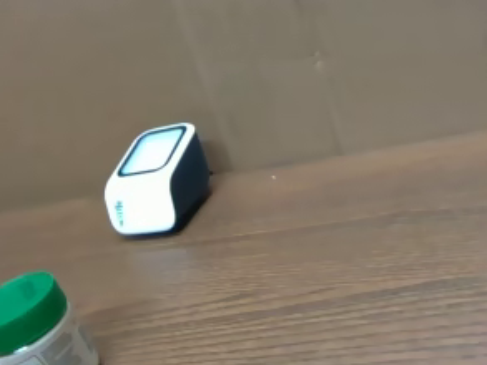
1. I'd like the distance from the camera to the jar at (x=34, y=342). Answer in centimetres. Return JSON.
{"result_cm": 37.1}
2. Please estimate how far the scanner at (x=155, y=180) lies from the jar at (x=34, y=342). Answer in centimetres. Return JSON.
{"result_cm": 24.4}
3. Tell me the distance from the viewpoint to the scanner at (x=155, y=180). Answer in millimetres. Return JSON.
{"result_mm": 581}
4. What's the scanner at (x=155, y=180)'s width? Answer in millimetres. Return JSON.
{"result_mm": 127}
